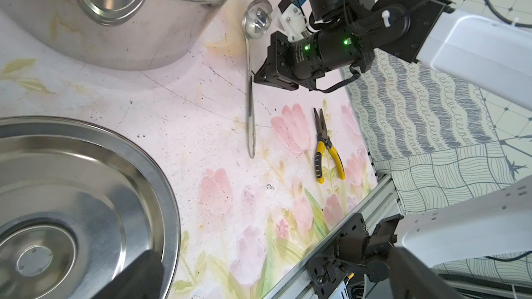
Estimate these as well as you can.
### How far in front of the end effector tip, along its axis, is the lid at (58,201)? I need it in meters. Just the number.
0.120

### Quick sanity check: is the handle at (320,145) closer than 0.6 meters to the end effector tips? True or false?
true

### teleop check: sideways distance from claw to the lid at (58,201)? I need it in meters.
left by 0.218

